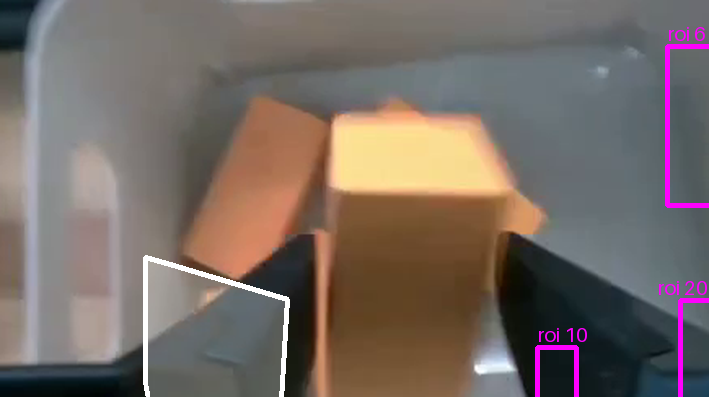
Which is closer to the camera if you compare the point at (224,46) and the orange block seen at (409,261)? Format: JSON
{"answer": "orange block seen at (409,261)"}

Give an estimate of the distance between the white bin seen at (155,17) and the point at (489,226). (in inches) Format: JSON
{"answer_in": 4.4}

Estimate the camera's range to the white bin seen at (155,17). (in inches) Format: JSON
{"answer_in": 5.8}

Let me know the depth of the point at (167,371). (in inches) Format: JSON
{"answer_in": 1.8}

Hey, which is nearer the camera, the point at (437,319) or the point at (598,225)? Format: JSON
{"answer": "point at (437,319)"}

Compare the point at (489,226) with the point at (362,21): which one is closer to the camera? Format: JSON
{"answer": "point at (489,226)"}

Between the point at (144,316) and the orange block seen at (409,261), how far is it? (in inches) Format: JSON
{"answer_in": 4.0}

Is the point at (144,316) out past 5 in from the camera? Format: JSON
{"answer": true}

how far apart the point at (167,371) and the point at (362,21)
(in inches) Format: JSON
{"answer_in": 5.6}

